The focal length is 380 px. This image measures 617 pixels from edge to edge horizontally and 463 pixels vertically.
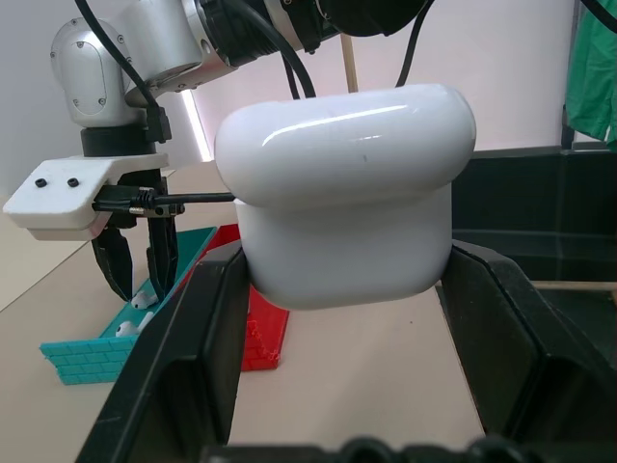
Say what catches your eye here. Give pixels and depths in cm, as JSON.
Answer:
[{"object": "glossy white case", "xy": [346, 193], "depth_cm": 7.1}, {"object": "blue tray", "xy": [88, 352], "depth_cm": 22.4}]

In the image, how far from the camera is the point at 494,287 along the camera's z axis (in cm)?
7.0

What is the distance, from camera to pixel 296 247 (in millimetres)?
84

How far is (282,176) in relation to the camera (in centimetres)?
6.8

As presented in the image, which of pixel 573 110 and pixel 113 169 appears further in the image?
pixel 573 110

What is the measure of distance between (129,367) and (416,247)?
6.1 centimetres

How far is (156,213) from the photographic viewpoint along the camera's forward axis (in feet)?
0.727

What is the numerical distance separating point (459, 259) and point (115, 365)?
21.9cm

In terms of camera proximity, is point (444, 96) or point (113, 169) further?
point (113, 169)

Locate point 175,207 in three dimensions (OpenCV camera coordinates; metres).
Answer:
(-0.080, -0.015, 0.228)

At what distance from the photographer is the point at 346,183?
70mm

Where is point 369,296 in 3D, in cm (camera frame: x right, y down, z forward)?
(1.4, 1.5, 9.0)

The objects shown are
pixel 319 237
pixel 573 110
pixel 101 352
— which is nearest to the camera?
pixel 319 237

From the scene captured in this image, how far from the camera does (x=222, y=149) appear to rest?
0.230 feet

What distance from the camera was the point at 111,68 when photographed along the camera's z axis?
0.777ft

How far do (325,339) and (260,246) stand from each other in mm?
162

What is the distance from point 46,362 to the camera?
0.869 feet

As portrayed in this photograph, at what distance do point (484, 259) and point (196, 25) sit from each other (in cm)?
23.3
